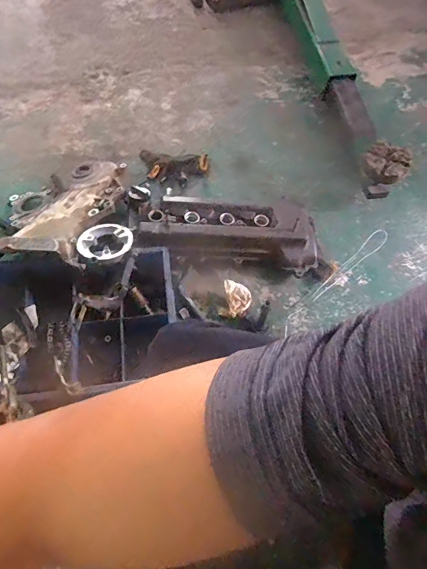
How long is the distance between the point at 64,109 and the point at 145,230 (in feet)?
1.938

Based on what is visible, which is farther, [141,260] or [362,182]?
[362,182]

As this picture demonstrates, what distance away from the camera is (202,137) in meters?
1.161

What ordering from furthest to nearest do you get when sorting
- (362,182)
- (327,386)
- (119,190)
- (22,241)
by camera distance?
1. (362,182)
2. (119,190)
3. (22,241)
4. (327,386)

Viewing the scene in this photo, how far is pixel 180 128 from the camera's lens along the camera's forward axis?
46.97 inches

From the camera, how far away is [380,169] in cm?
100.8

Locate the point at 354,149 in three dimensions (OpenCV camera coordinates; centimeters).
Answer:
(36.0, -34.5, 102.1)

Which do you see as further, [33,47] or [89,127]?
[33,47]

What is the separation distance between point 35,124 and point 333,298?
99.7cm

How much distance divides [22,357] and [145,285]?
0.944 feet

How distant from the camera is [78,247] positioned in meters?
0.854

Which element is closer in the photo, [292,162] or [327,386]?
[327,386]

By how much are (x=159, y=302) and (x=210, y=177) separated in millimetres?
417

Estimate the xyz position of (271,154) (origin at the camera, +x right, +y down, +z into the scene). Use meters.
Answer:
(0.170, -0.380, 1.170)

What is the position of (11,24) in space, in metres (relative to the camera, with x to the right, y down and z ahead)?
(-0.712, -0.921, 1.416)

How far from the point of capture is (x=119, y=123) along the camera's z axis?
1221mm

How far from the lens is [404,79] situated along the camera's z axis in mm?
1375

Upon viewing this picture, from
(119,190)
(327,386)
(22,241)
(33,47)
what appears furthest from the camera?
(33,47)

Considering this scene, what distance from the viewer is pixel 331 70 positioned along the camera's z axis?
120.7cm

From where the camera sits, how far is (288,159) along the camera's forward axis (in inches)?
45.78

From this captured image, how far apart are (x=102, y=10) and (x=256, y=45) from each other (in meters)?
0.566

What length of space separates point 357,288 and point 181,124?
27.32 inches

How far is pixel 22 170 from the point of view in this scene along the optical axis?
44.13 inches
